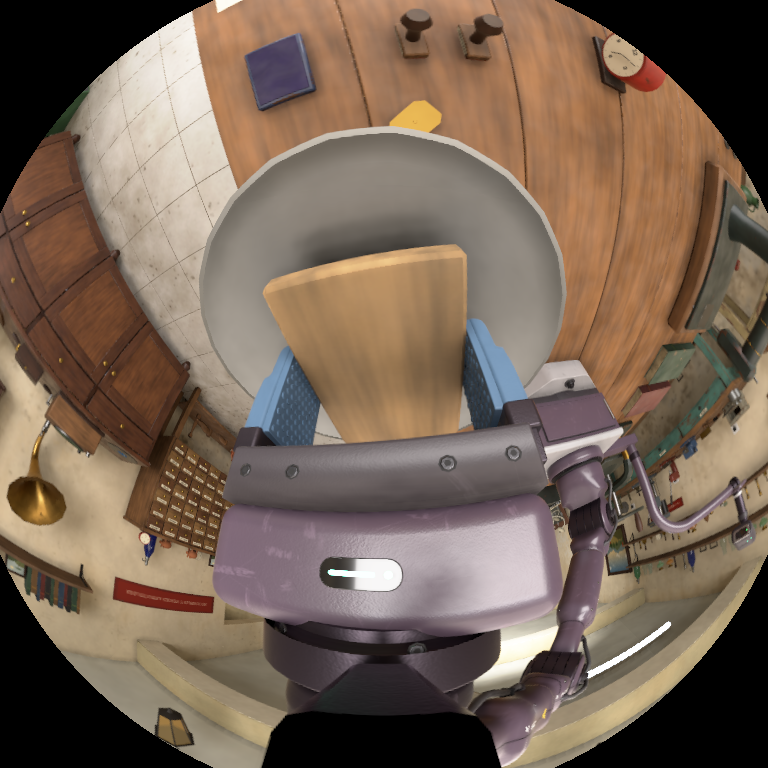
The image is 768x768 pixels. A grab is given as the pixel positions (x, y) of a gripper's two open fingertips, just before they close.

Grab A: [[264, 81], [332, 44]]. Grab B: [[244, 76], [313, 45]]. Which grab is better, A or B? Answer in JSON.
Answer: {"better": "B", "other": "finger_hits_object"}

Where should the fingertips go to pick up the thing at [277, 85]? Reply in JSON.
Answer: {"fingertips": [[246, 86], [318, 58]]}

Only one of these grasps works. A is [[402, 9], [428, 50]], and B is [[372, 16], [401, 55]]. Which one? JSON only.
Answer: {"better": "A", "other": "misses"}

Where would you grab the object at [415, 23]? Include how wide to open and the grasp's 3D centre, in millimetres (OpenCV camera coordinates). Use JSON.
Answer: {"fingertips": [[388, 26], [440, 34]], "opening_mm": 50, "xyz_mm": [29, -338, 57]}

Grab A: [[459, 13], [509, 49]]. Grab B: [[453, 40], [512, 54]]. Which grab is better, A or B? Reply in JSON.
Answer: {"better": "A", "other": "slips"}

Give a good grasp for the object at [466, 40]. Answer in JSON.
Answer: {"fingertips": [[455, 36], [508, 32]]}

